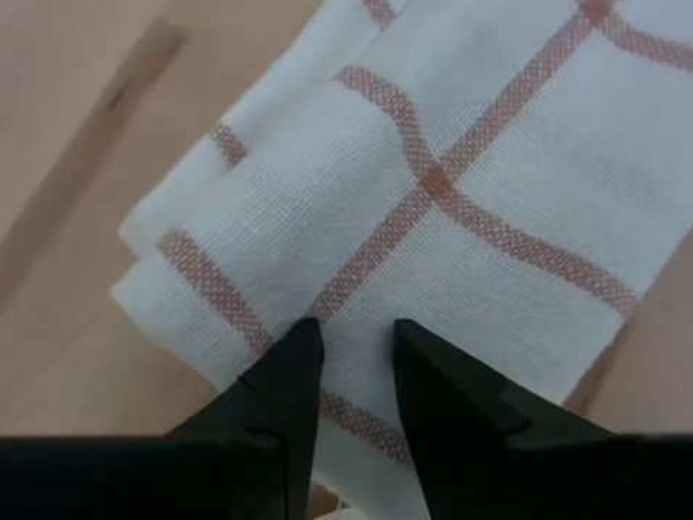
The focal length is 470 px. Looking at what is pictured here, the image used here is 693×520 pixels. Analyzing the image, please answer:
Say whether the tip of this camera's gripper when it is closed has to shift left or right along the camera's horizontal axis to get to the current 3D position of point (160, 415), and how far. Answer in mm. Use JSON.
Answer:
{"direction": "left", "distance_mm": 48}

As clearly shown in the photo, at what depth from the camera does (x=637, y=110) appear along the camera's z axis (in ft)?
0.396

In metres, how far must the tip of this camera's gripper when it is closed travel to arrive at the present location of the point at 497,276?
0.036

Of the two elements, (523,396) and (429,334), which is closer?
(523,396)

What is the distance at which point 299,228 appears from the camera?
0.104 metres

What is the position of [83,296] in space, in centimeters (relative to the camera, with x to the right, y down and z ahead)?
(-6.6, 0.9, 11.2)

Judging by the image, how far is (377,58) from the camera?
0.111 meters

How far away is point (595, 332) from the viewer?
0.115 metres

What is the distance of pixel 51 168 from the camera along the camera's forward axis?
0.382 feet

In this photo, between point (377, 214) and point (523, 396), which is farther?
point (377, 214)

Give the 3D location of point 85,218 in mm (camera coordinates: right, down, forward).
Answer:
(-67, -11, 115)

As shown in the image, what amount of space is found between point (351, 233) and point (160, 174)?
5.3cm

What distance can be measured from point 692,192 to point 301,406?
4.49 inches

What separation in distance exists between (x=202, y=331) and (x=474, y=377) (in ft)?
0.190

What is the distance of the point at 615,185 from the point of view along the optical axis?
4.64 inches

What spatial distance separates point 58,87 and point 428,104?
9.7 cm

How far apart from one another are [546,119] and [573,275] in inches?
1.51

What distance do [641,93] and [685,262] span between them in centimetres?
4.5

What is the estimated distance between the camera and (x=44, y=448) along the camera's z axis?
33 millimetres

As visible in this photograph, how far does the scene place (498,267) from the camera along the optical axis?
112mm

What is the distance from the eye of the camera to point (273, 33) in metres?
0.127

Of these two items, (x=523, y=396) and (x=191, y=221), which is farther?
(x=191, y=221)

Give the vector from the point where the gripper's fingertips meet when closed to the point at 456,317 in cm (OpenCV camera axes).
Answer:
(2.2, -0.7, 0.1)

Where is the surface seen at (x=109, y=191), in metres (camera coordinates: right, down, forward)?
(-0.061, -0.018, 0.117)

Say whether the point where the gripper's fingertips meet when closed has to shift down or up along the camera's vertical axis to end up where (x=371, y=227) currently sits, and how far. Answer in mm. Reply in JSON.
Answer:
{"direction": "up", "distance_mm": 28}
